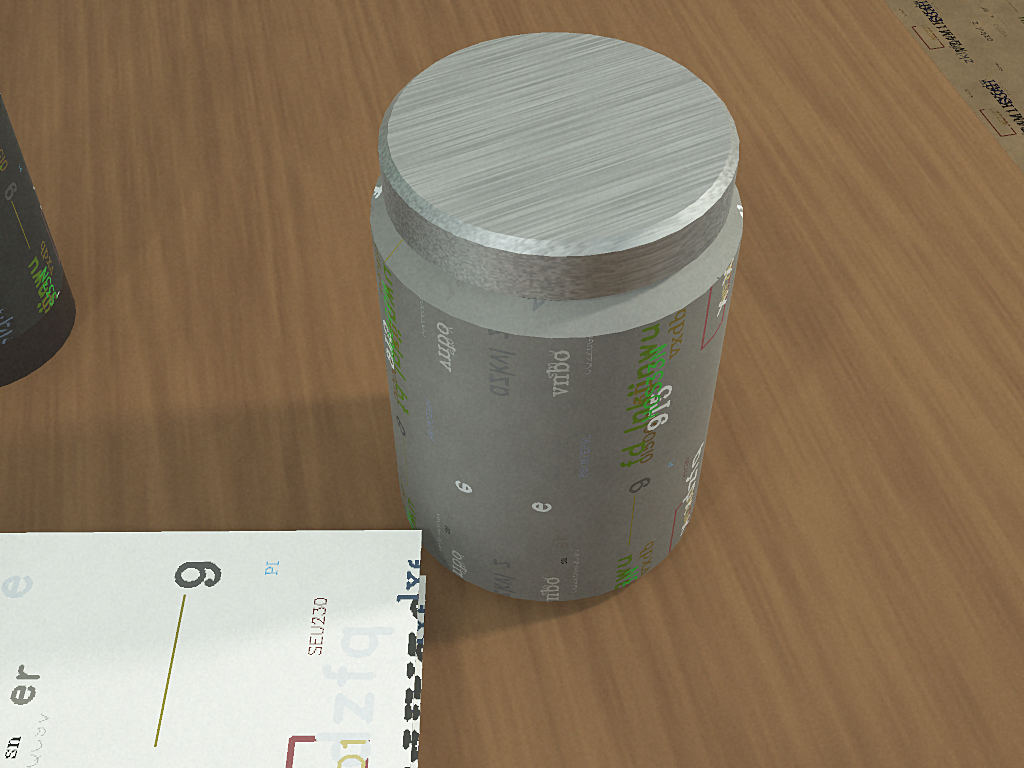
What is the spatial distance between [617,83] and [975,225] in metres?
0.198

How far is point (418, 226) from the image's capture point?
0.786ft

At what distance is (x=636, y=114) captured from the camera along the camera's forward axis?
0.254 metres

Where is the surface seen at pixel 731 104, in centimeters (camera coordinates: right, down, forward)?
(7.9, -10.1, 45.6)

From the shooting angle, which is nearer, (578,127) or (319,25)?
(578,127)

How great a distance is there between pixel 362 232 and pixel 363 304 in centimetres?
3.4

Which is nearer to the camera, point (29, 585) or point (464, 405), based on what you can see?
point (464, 405)

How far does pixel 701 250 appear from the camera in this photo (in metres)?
0.245

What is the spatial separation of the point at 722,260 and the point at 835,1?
29.3cm

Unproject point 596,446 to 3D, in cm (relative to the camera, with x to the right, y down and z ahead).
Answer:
(1.8, 1.3, 26.6)

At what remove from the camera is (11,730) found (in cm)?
27.0

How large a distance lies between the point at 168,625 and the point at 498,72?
0.144 metres

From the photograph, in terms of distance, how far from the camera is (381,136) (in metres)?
0.252

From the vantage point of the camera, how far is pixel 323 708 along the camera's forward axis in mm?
273

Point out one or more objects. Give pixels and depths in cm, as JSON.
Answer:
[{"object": "jar", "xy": [554, 305], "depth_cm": 24.0}]

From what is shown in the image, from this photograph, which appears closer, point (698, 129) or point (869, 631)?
point (698, 129)

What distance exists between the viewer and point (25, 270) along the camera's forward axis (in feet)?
1.145

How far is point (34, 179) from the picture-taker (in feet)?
1.403
